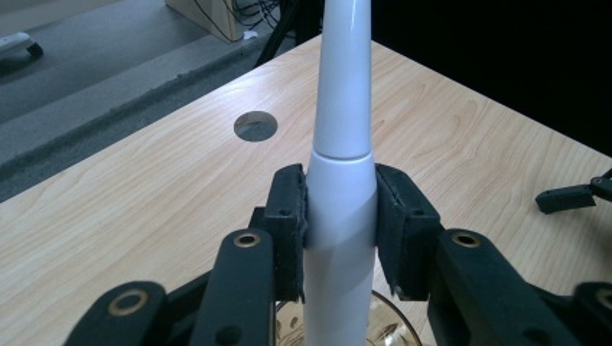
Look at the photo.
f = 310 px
what depth is the spot at x=116, y=121 at
Use a full sentence.
Answer: The spot at x=116, y=121 appears at a camera distance of 1.173 metres.
How distant is the spot at x=329, y=88 from the spot at x=116, y=121? Use a full sentence.
Answer: The actual distance between the spot at x=116, y=121 and the spot at x=329, y=88 is close to 1.318 metres.
Looking at this photo, what's the depth of the spot at x=350, y=22? Use a full sentence.
Answer: In this image, the depth of the spot at x=350, y=22 is roughly 0.079 metres.
Is the spot at x=77, y=136 out past 2 metres from the camera?
Answer: nope
If I'm looking through this camera, how far away is the spot at x=85, y=26? Use a full sentence.
Answer: The camera is separated from the spot at x=85, y=26 by 1.538 metres.
